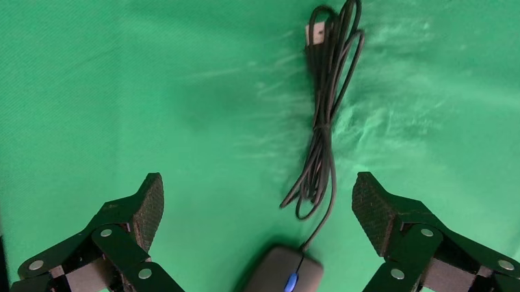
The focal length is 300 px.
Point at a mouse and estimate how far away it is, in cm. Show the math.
Location: (283, 276)
Endpoints: (249, 276), (323, 272)
Size in the image = √((323 - 249)² + (276 - 272)²) = 74 px
True size ≈ 6.5 cm
Depth = focal length × true size / size in the image = 300 × 6.5 / 74 = 26.4 cm
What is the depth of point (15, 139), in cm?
22.0
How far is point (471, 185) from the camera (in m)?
0.250
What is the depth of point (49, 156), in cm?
22.5
